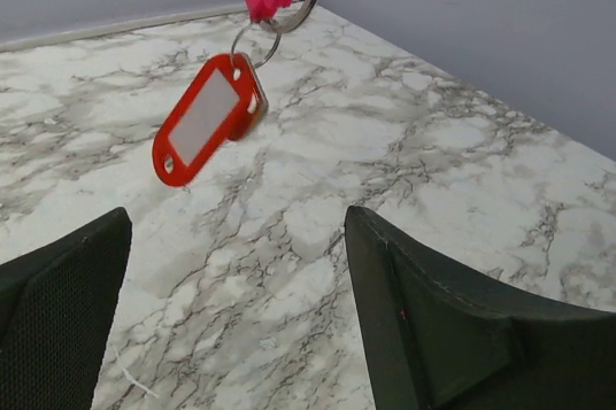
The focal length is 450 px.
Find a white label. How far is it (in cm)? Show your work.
Location: (215, 100)
Edges: (176, 150), (229, 83)
Size in pixels = sqrt((229 - 176)**2 + (150 - 83)**2) = 85 px
Actual size ~ 2.7 cm
Distance from the camera = focal length * actual size / size in pixels = 450 * 2.7 / 85 = 14.3 cm
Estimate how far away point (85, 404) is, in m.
0.11
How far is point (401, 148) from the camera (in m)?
0.48
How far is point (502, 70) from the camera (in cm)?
63.1
